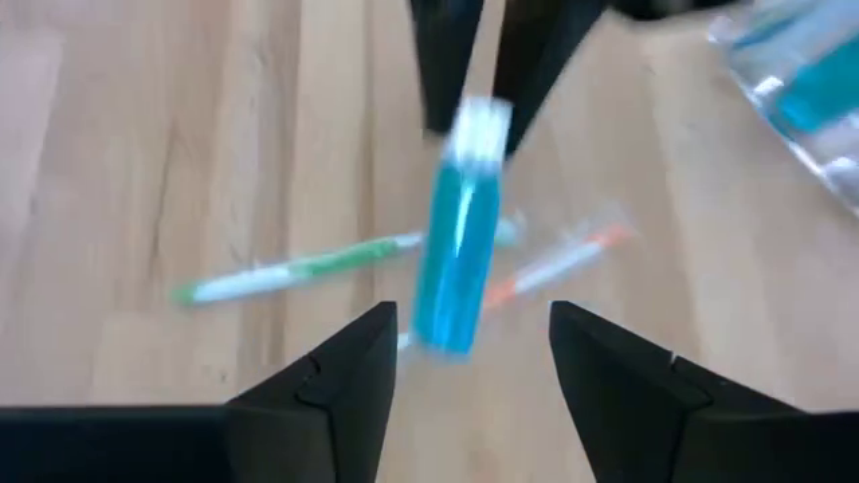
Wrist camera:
* **the small blue tube at (466,196) separation from fingertips:** 50 millimeters
